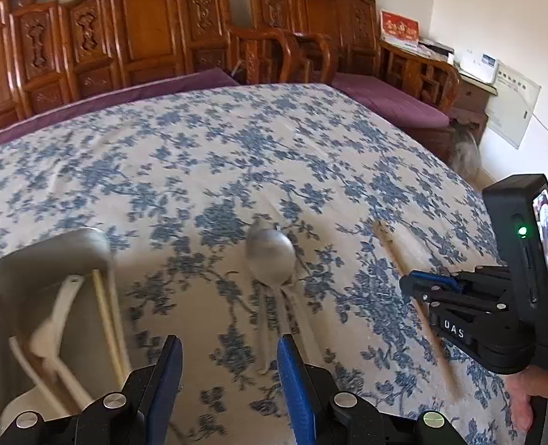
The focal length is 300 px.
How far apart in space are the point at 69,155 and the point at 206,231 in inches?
12.21

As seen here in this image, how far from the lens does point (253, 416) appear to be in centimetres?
16.9

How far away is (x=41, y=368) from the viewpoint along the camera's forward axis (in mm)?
147

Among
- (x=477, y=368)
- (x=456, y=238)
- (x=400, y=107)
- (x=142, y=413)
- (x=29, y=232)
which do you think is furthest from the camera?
(x=400, y=107)

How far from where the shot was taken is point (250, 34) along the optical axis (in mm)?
906

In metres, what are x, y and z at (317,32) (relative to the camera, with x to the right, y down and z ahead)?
(0.240, -0.936, 1.262)

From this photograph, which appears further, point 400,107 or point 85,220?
point 400,107

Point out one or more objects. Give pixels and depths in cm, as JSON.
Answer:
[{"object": "tray", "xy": [0, 277], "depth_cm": 17.3}]

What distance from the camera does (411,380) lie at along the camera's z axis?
197mm

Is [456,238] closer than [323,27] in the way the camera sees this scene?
Yes

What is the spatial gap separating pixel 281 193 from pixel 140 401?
297mm

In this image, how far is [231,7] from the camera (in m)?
1.106

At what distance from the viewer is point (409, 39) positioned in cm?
141.4

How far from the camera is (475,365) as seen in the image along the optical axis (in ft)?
0.681

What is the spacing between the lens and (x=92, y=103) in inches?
36.32

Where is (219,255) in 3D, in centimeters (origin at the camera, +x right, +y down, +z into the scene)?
(-4.9, 3.0, 27.2)

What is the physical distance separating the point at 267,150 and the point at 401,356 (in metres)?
0.317

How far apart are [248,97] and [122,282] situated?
50.1 centimetres
